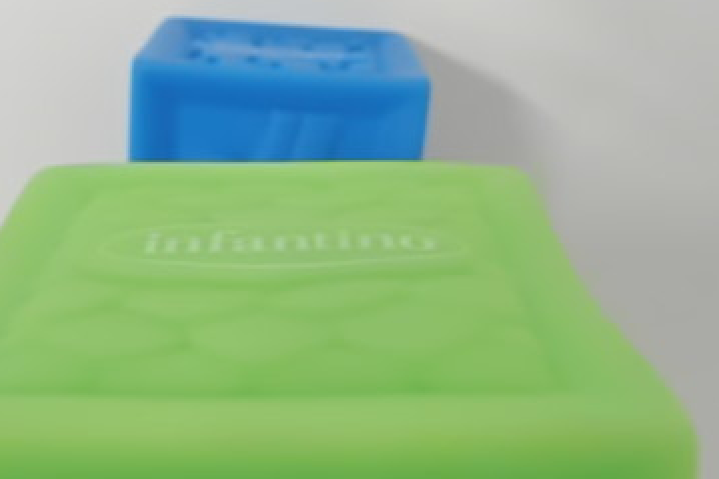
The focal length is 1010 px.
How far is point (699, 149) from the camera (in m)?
0.233
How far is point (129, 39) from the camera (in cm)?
22.6
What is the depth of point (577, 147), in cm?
23.2
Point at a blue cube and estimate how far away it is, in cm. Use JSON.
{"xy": [225, 91], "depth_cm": 17.9}
